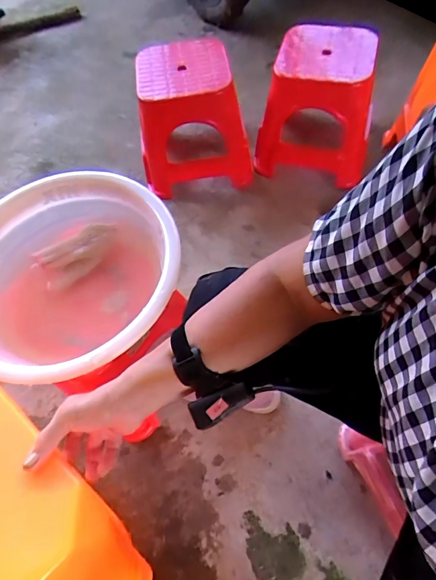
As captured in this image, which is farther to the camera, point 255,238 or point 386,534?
point 255,238

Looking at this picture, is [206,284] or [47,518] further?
[206,284]

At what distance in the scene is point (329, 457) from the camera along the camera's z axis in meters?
0.855

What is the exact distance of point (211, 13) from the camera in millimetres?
1881

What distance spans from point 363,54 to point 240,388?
1055mm

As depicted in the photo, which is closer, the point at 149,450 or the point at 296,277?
the point at 296,277

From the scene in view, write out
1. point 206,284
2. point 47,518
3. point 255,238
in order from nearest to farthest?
point 47,518
point 206,284
point 255,238

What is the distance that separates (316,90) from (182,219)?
532mm

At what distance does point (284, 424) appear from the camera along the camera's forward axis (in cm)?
89.9

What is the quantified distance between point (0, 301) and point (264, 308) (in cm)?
49.5

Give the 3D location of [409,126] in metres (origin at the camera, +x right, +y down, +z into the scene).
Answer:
(0.599, -0.513, 1.206)

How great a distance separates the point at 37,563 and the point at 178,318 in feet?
1.653

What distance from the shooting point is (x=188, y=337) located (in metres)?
0.427

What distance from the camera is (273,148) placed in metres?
1.222

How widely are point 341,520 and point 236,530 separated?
0.214m

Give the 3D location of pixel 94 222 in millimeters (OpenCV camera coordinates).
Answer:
(-243, -135, 762)

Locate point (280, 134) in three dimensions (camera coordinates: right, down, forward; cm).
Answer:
(19.0, -47.5, 117.8)

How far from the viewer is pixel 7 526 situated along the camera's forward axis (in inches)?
14.95

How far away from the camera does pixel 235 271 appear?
534 mm

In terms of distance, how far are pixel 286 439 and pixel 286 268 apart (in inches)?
23.67

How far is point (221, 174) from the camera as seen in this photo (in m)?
1.304

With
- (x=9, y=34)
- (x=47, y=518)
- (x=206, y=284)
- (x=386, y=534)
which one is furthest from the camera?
(x=9, y=34)

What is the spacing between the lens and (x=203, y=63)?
3.547 feet
